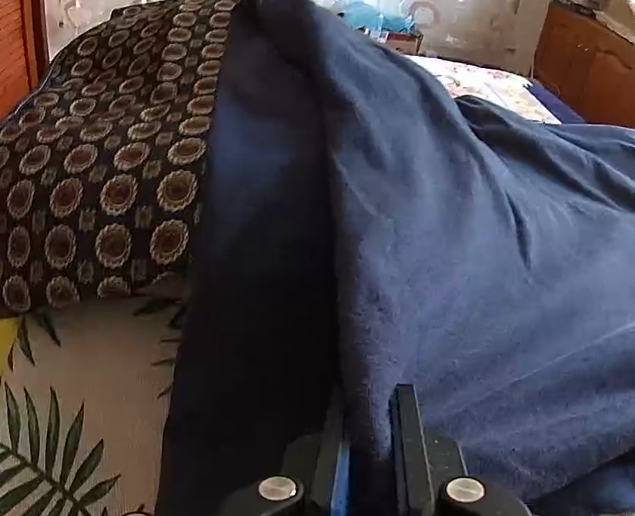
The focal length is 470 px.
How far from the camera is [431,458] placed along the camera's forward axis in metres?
0.082

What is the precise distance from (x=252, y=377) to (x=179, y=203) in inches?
2.69

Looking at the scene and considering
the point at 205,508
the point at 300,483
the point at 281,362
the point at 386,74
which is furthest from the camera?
the point at 386,74

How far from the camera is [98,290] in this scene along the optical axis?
0.556 ft

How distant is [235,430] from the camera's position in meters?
0.135

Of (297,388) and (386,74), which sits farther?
(386,74)

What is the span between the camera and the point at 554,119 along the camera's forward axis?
1.164 meters

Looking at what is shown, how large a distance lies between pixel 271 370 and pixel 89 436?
0.255 feet

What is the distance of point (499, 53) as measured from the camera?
1.994 m

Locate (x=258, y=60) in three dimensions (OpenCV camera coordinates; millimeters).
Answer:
(-31, -98, 218)

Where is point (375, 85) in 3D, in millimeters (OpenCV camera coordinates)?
(25, -80, 205)

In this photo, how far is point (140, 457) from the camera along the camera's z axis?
0.479 feet

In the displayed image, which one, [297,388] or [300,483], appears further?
[297,388]

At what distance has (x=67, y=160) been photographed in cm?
17.2

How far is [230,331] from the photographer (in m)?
0.149

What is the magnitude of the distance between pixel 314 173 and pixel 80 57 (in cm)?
20.5

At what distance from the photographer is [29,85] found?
3.143 feet

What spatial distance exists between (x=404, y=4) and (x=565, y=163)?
188.2 cm

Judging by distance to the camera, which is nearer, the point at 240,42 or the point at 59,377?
the point at 59,377

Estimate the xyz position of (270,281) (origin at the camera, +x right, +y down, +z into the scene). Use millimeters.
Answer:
(-15, 7, 152)

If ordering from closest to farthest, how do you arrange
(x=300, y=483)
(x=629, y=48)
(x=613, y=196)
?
(x=300, y=483) → (x=613, y=196) → (x=629, y=48)

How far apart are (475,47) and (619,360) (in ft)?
7.108

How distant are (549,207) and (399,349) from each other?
183mm
